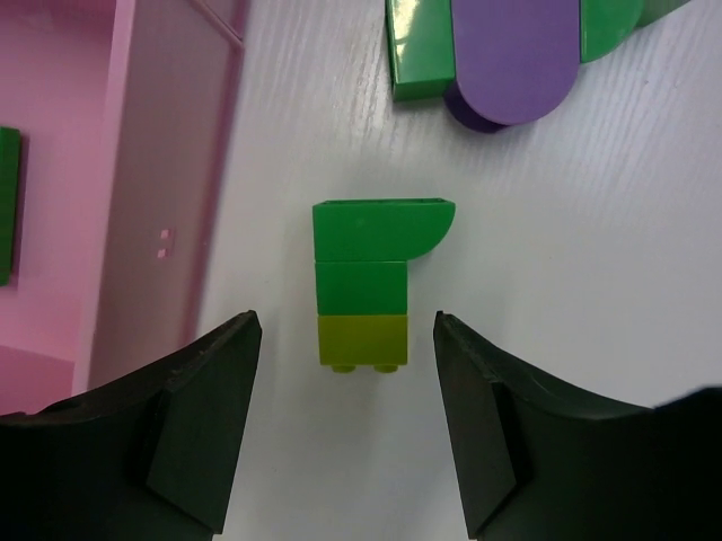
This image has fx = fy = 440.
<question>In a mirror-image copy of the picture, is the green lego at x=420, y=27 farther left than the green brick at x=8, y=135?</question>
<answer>Yes.</answer>
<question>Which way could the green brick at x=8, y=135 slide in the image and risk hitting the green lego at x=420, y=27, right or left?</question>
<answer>Right.</answer>
